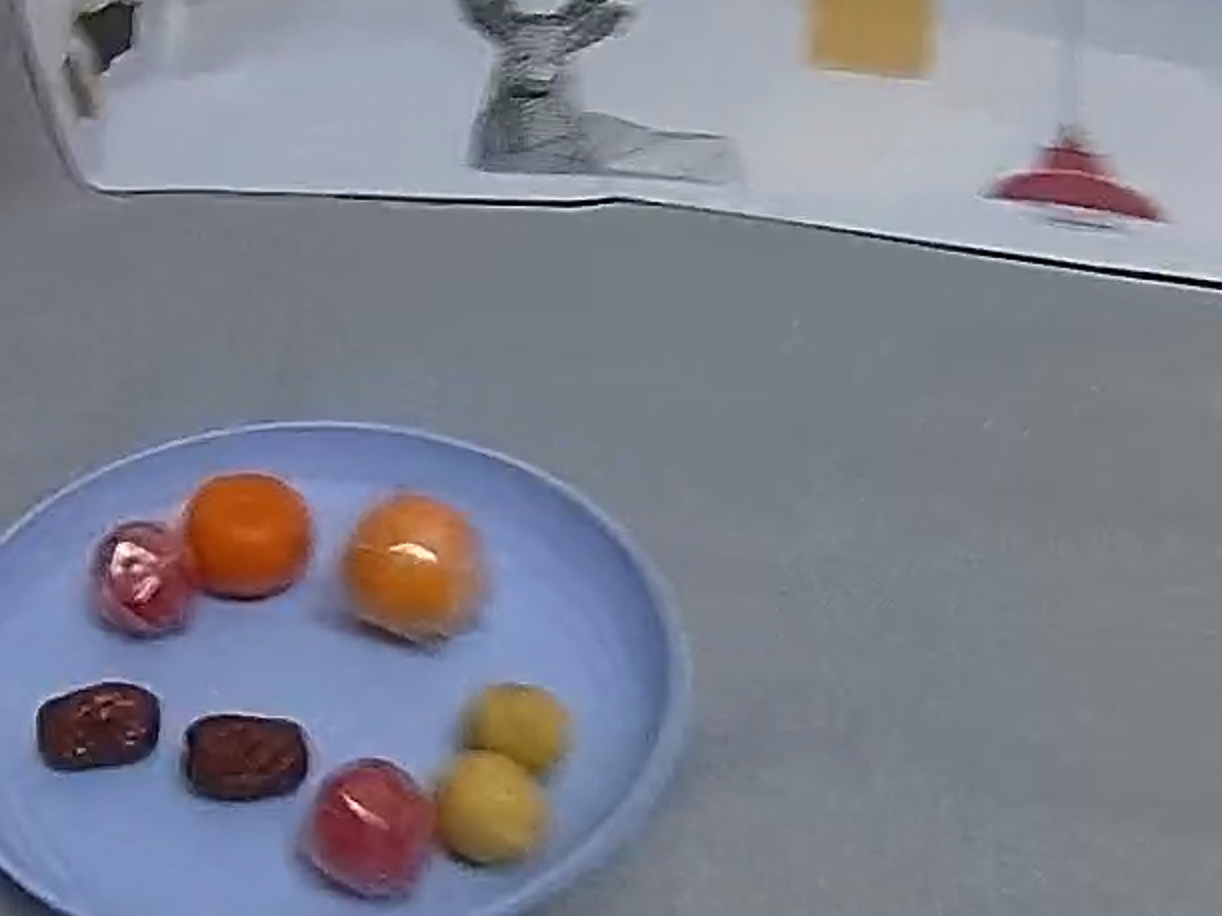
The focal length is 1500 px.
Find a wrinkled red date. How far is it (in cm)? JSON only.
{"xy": [87, 731], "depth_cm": 36.8}
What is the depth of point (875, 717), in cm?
40.9
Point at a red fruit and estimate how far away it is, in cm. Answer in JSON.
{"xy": [365, 831], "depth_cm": 34.3}
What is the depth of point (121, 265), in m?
0.569
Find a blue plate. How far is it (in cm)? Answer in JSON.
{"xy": [177, 875], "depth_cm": 35.2}
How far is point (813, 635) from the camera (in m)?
0.433
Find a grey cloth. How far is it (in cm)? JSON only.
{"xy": [1033, 731], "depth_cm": 40.7}
